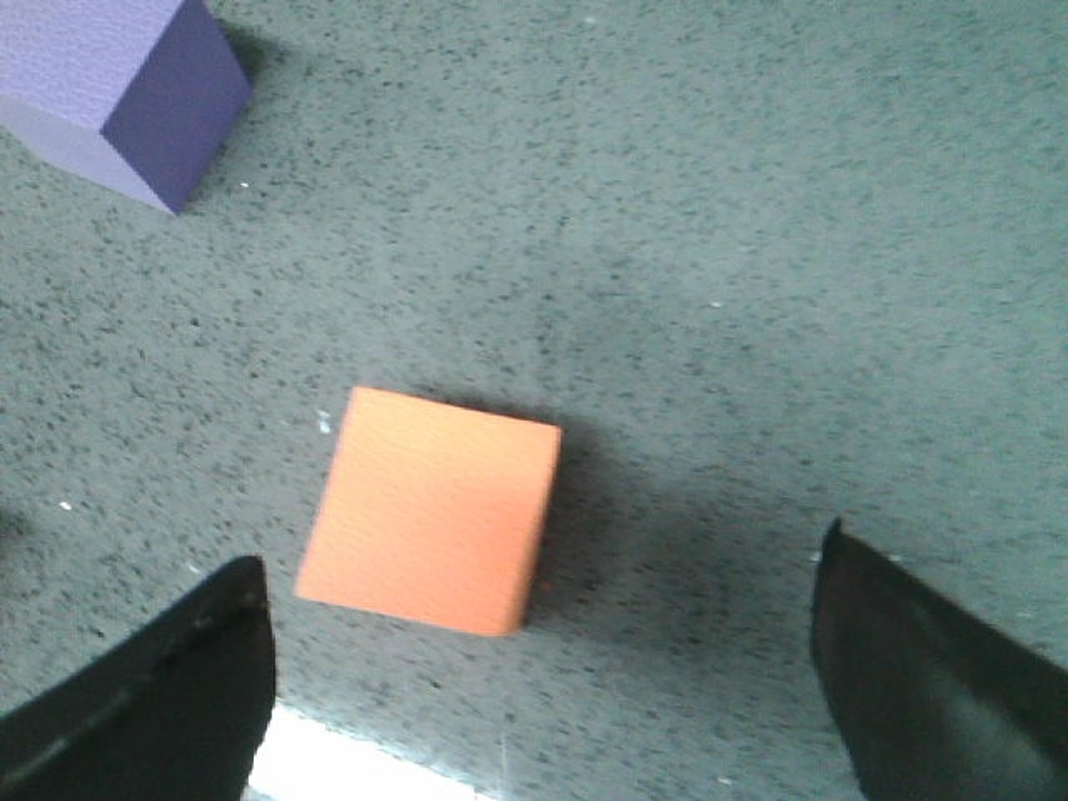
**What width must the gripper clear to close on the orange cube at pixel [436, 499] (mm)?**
Around 60 mm.

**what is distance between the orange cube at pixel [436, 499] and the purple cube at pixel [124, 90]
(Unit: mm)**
Around 161 mm.

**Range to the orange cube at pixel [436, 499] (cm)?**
Around 22.5 cm.

